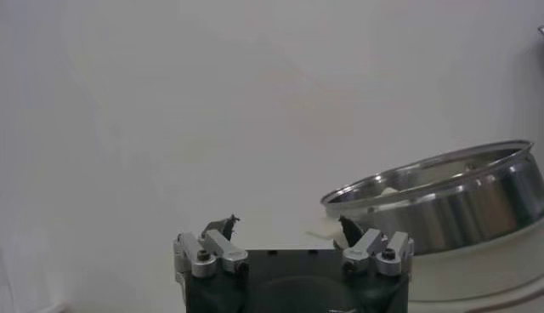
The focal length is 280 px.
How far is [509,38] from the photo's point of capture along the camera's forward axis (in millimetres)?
877

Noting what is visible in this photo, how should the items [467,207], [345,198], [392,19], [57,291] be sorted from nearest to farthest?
[467,207] < [345,198] < [57,291] < [392,19]

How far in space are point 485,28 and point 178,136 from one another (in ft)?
3.22

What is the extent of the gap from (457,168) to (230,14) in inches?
24.91

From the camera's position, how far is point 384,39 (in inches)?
31.48

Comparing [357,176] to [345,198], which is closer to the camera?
[345,198]

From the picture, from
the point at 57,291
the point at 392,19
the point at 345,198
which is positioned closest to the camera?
the point at 345,198

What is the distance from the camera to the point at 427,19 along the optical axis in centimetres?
83.0

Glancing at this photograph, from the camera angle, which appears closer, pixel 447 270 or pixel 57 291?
pixel 447 270

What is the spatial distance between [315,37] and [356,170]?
378 mm

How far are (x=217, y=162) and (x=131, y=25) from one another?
397mm

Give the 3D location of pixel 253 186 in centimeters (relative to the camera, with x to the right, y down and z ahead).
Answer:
(-5.0, 7.4, 71.6)

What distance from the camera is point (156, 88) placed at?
689 mm

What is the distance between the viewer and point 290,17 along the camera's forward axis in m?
0.75

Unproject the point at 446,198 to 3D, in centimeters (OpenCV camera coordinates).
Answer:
(18.0, 4.2, 28.8)

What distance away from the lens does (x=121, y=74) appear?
2.220 ft

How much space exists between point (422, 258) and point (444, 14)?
85.0 centimetres

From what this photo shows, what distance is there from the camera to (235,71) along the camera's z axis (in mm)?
723

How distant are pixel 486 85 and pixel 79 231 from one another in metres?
1.20

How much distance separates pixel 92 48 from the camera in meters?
0.67

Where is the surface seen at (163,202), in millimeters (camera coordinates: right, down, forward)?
(-268, 110, 682)

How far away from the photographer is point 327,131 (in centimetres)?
75.3

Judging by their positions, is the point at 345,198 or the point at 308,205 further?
the point at 308,205
